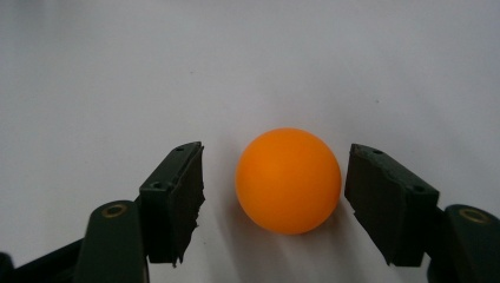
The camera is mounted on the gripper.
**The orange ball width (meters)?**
0.038 m.

